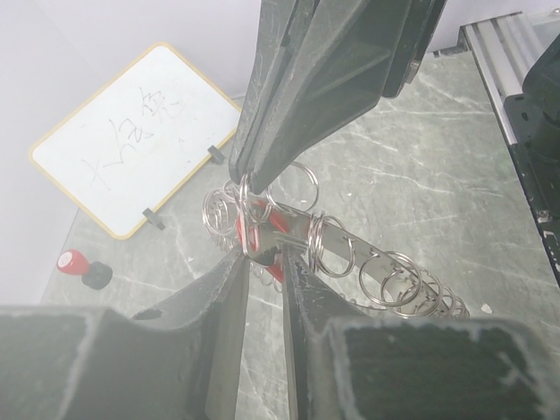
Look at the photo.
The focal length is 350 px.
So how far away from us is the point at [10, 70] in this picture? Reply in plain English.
In camera coordinates, the point at [10, 70] has a depth of 56.9 centimeters.
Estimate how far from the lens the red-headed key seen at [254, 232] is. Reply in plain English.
The distance between the lens and the red-headed key seen at [254, 232] is 13.7 centimeters.
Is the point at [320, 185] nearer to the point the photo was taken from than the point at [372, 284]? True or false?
false
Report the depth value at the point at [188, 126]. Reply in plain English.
The point at [188, 126] is at a depth of 59.1 centimeters.
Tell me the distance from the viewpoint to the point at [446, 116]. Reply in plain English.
From where the picture was taken, the point at [446, 116] is about 51.6 centimeters away.
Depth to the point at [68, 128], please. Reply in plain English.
The distance from the camera to the point at [68, 128] is 56.0 centimeters.
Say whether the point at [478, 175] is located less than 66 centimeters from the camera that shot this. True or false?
true
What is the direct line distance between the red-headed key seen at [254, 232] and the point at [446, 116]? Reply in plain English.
A straight line from the red-headed key seen at [254, 232] to the point at [446, 116] would be 48.2 centimeters long.
